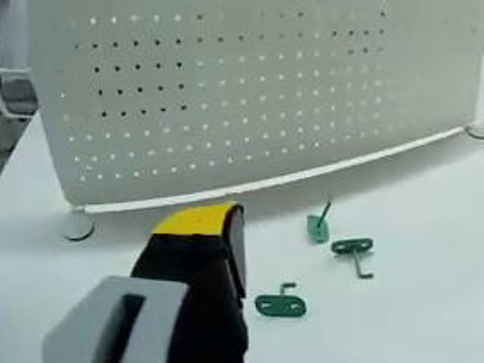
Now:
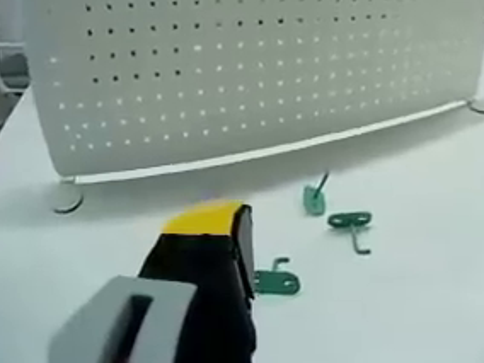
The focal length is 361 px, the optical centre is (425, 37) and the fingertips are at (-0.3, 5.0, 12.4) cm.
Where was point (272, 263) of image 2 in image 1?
[280, 288]
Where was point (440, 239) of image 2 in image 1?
[440, 262]
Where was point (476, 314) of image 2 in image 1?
[475, 332]
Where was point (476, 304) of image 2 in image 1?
[475, 322]
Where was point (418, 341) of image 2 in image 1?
[419, 359]
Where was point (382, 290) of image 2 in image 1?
[384, 312]
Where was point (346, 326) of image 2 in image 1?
[351, 346]
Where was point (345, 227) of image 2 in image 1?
[348, 253]
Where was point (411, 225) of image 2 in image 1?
[412, 251]
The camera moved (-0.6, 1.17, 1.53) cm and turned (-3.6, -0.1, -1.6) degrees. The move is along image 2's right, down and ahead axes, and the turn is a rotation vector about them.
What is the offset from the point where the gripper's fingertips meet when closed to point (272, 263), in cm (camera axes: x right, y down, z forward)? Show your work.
Same point in image 1: (280, 288)
Lens distortion: too large to triangulate
Estimated depth ≈ 25.4 cm
Right of the camera ≈ -13.5 cm
Down from the camera ≈ 20.1 cm
From the fingertips = (right, down, depth) - fingertips = (-13.5, 20.1, 25.4) - (-0.3, 5.0, 12.4) = (-13.2, 15.1, 13.0) cm
If I closed now, would that point be between the fingertips? no
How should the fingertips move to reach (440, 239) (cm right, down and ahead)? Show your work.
Same point in image 1: (440, 262)
Lens distortion: too large to triangulate
Estimated depth ≈ 32.3 cm
Right of the camera ≈ 1.5 cm
Down from the camera ≈ 20.3 cm
From the fingertips = (right, down, depth) - fingertips = (1.5, 20.3, 32.3) - (-0.3, 5.0, 12.4) = (1.8, 15.3, 19.9) cm
If I closed now, would that point be between the fingertips? no
